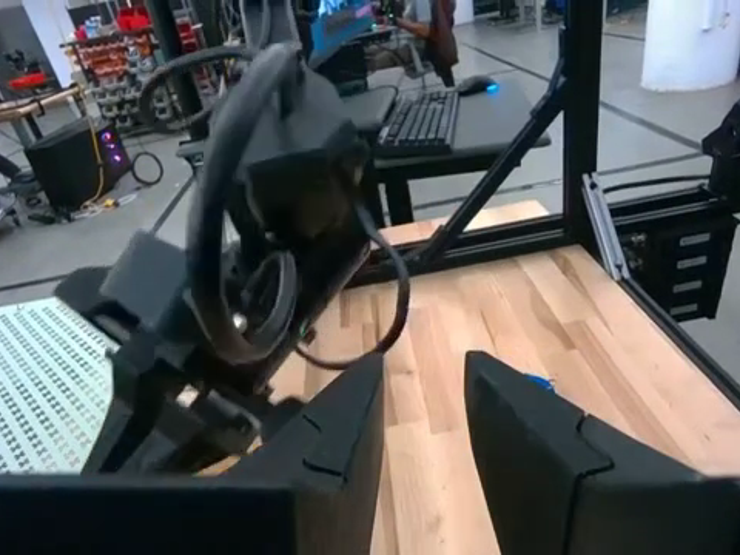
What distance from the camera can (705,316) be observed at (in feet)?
2.599

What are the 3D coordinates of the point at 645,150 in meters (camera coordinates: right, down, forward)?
(1.755, -0.811, 3.135)

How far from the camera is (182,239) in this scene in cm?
321.2

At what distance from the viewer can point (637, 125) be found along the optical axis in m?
3.495

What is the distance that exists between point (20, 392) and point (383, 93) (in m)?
1.048

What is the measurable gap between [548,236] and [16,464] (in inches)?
26.09

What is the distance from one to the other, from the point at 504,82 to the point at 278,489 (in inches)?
61.04

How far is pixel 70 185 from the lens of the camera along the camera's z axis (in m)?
3.901

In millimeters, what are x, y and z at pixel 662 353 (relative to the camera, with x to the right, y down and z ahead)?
(304, 79, 509)

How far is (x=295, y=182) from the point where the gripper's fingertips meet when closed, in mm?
135

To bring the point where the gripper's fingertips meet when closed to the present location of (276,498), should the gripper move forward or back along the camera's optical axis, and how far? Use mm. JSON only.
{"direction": "back", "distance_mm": 75}

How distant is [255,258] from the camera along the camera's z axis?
24.7 centimetres

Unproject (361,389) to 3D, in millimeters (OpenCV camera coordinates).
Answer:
(-1, 19, 84)

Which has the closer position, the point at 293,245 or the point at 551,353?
the point at 293,245

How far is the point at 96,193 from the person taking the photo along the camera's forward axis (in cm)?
416.3

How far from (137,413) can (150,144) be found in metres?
5.628

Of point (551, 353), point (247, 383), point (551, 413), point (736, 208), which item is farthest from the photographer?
point (736, 208)

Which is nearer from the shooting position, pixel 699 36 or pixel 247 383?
pixel 247 383

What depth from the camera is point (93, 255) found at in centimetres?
330.7

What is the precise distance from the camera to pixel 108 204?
4.079m

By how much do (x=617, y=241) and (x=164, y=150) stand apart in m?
5.196

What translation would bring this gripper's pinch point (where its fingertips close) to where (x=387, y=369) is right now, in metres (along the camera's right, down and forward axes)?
(0.008, 0.085, 0.465)

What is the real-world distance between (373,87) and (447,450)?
109.6cm

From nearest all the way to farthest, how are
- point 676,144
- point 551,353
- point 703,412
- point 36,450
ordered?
point 36,450
point 703,412
point 551,353
point 676,144

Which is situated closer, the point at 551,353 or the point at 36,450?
the point at 36,450

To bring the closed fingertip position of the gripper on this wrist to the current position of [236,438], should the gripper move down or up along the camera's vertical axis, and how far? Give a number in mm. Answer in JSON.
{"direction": "down", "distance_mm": 56}

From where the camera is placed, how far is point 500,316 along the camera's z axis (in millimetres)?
617
